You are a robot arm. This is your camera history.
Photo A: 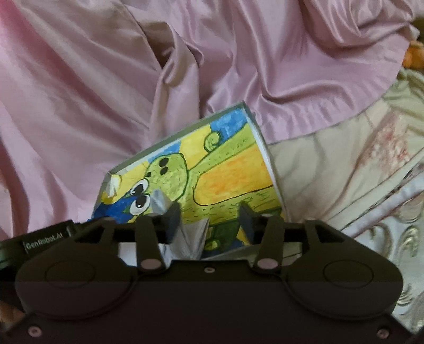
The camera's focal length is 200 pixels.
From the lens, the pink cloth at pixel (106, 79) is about 0.294 m away.
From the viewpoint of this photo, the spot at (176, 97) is 0.339 m away.
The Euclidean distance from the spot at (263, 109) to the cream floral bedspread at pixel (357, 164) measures 0.207 m.
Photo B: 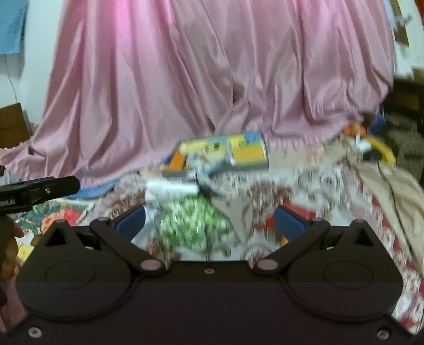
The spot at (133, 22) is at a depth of 0.625 m.
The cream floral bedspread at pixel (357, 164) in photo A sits 0.262 m from the camera.
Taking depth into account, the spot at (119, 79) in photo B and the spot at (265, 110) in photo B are 0.647 m apart.
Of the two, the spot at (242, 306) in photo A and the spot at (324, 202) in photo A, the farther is the spot at (324, 202) in photo A.
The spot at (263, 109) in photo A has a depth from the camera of 0.371 m.
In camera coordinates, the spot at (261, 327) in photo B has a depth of 0.036 m.
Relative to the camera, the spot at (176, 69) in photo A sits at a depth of 0.314 m.
